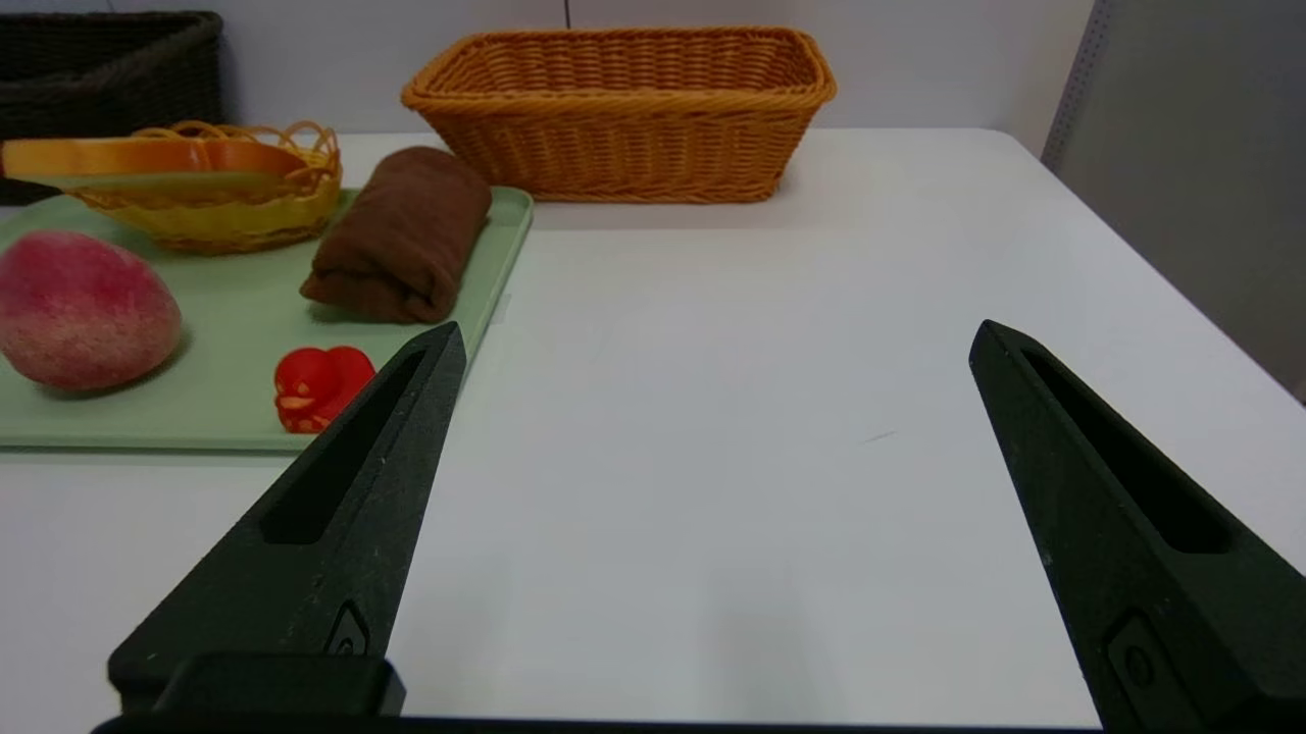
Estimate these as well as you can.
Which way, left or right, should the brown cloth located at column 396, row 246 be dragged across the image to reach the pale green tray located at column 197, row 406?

left

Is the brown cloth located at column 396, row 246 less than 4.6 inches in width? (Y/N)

Y.

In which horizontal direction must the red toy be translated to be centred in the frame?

right

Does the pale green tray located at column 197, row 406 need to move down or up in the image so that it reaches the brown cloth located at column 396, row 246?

up

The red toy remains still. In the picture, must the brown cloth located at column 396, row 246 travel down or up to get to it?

down

